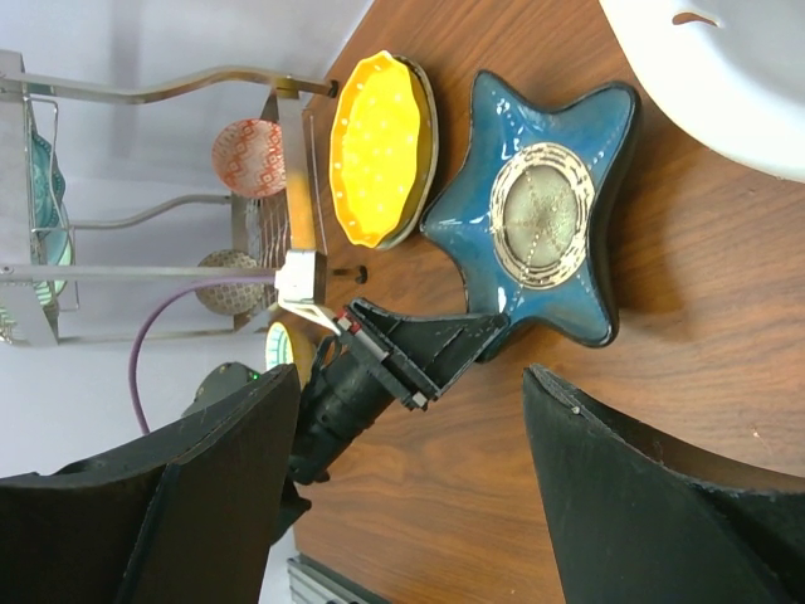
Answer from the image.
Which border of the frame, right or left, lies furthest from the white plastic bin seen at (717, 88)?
Left.
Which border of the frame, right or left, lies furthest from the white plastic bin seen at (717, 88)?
Left.
